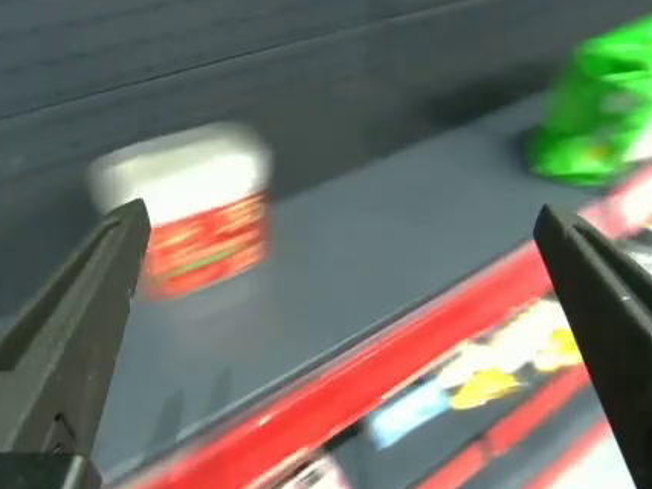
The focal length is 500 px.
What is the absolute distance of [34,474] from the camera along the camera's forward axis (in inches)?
2.42

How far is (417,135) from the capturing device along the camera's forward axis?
491 mm

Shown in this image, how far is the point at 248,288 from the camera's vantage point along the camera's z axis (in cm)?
34.8

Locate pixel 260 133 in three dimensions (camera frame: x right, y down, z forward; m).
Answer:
(-0.066, -0.109, 0.493)

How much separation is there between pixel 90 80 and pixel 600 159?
1.432ft

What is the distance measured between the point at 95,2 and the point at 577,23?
2.104 ft

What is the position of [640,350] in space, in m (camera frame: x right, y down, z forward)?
(0.055, 0.019, 0.089)

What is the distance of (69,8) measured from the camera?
0.398 m

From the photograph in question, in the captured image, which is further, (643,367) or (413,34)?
(413,34)

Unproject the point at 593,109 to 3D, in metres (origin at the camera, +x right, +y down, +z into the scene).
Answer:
(0.202, -0.102, 0.385)

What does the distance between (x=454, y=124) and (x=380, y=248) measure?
199 mm

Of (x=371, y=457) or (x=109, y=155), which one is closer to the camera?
(x=109, y=155)

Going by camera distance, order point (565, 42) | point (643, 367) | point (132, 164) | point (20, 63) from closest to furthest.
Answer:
point (643, 367) < point (132, 164) < point (20, 63) < point (565, 42)

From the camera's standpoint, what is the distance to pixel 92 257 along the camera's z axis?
103 millimetres

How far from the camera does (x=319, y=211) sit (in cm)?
40.6

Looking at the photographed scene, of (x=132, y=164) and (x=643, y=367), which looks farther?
(x=132, y=164)

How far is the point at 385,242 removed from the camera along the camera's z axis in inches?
14.90

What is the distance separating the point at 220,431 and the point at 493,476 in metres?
0.905

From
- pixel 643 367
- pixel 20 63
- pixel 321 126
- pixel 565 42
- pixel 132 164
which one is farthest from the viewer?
pixel 565 42

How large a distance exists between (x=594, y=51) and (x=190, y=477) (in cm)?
39.7

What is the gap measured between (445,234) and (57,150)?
353mm

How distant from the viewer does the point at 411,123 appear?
0.508m

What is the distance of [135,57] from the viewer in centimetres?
44.6
